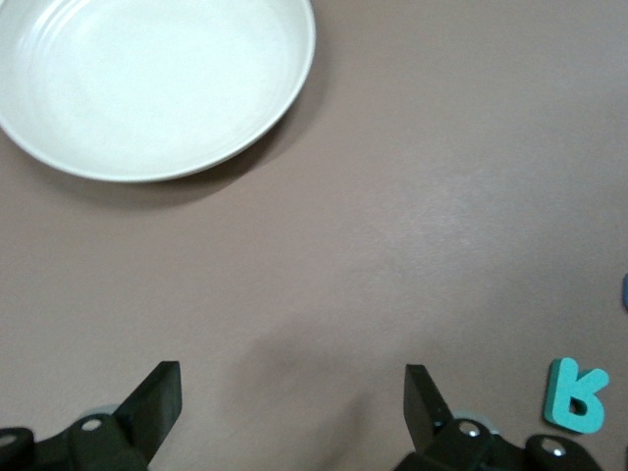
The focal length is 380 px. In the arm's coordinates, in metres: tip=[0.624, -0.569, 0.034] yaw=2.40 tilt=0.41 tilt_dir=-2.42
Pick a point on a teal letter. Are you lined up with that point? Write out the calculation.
Teal letter: pixel (574, 407)
Going straight down, the gripper lands at: (294, 380)
Gap right in the image: about 0.149 m
Gap up in the image: about -0.017 m
Image right, in the arm's axes = (cos(yaw), sin(yaw)) = (cos(2.40), sin(2.40)) = (-0.737, 0.675)
Image up, in the arm's axes = (-sin(yaw), cos(yaw)) = (-0.675, -0.737)
Move = gap right * image right + gap up * image up = 0.149 * (-0.737, 0.675) + (-0.017) * (-0.675, -0.737) = (-0.098, 0.113) m
New position = tip + move = (0.624, -0.569) + (-0.098, 0.113) = (0.526, -0.456) m
Distance to move = sqrt((-0.098)^2 + 0.113^2) = 0.150 m
Lined up (within 0.02 m)? 0.150 >= 0.02, so no
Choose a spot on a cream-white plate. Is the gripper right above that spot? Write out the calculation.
Cream-white plate: pixel (123, 90)
Going straight down, the gripper lands at: (294, 380)
Gap right in the image: about -0.112 m
Gap up in the image: about 0.178 m
Image right, in the arm's axes = (cos(yaw), sin(yaw)) = (cos(2.40), sin(2.40)) = (-0.737, 0.675)
Image up, in the arm's axes = (-sin(yaw), cos(yaw)) = (-0.675, -0.737)
Move = gap right * image right + gap up * image up = -0.112 * (-0.737, 0.675) + 0.178 * (-0.675, -0.737) = (-0.038, -0.207) m
New position = tip + move = (0.624, -0.569) + (-0.038, -0.207) = (0.586, -0.776) m
Distance to move = sqrt((-0.038)^2 + (-0.207)^2) = 0.210 m
Lined up (within 0.02 m)? 0.210 >= 0.02, so no
